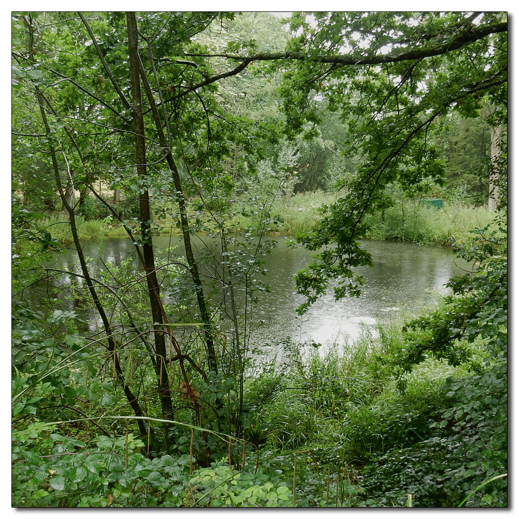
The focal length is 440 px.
Operator: How far is the thin tree trunk at [82, 259] from me, looking through this camera in m? Reply in plain English.
Robot: 3.48 m from the camera.
